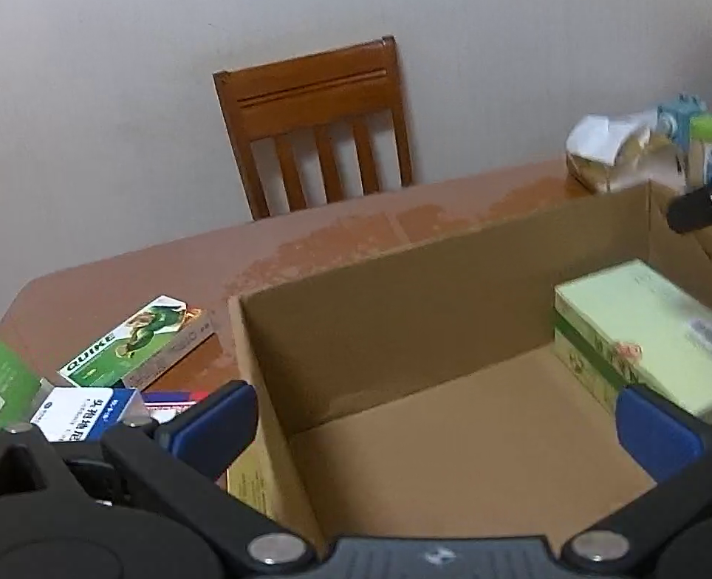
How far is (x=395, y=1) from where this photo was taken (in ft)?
3.487

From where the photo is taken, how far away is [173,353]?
0.434m

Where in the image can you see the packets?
(91, 387)

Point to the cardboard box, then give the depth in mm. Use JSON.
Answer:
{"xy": [490, 424], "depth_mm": 325}

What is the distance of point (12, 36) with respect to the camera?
0.959 metres

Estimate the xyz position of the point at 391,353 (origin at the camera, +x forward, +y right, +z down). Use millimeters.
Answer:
(346, 22, 40)

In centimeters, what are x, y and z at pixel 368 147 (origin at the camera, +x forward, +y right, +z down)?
(116.2, 2.4, -30.5)

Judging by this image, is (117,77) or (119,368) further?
(117,77)

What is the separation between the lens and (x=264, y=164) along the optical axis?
3.681 feet

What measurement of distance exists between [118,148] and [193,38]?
0.959ft

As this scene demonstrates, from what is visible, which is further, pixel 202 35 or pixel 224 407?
pixel 202 35

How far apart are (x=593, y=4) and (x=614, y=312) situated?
113.6 cm

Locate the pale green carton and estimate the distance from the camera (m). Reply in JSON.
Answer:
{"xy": [667, 343], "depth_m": 0.270}

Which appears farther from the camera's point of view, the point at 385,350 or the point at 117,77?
the point at 117,77

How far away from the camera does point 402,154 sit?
3.844ft

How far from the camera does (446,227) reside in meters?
0.562

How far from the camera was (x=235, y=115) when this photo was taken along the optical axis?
41.02 inches

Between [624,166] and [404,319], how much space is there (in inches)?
13.06

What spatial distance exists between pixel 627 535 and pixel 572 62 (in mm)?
1339

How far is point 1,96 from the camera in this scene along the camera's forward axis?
1.017m
